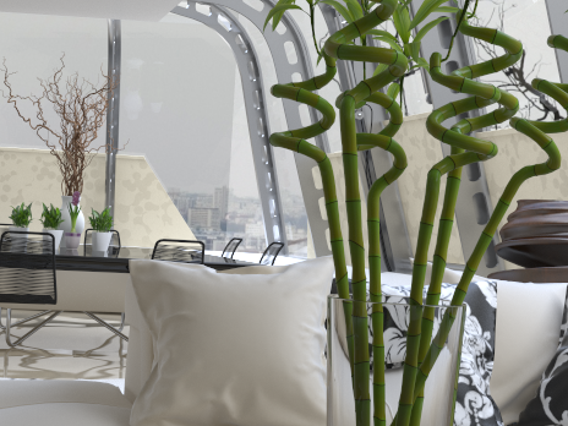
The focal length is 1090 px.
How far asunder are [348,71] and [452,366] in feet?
23.2

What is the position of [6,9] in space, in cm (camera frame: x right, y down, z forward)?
(-256, -188, 1001)

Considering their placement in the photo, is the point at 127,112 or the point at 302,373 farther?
the point at 127,112

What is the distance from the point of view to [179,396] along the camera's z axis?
9.34ft

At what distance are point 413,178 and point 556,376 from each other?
5238mm

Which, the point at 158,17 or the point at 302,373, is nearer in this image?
the point at 302,373

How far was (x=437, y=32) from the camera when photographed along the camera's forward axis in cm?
714

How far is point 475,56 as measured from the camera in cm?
711

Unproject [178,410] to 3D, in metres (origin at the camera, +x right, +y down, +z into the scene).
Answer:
(-0.28, 0.52, 2.84)

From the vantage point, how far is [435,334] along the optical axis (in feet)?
4.91

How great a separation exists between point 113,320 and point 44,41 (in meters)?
3.03

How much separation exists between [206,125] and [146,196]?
40.2 inches

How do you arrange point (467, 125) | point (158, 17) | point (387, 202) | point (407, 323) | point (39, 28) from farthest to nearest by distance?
point (39, 28), point (158, 17), point (387, 202), point (467, 125), point (407, 323)

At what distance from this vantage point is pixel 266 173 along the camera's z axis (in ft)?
39.0

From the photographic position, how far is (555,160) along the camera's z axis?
4.92 ft

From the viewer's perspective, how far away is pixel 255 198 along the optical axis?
39.3 ft

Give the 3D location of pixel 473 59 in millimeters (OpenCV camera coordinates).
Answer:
(1237, -1005, 7144)

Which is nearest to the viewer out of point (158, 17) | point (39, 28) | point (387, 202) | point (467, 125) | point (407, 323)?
point (407, 323)

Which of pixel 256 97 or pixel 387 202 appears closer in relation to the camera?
pixel 387 202

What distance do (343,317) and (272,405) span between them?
1.39 metres

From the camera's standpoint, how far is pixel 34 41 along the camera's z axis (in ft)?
37.3

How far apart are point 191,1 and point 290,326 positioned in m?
8.09

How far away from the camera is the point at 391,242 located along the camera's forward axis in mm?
8627
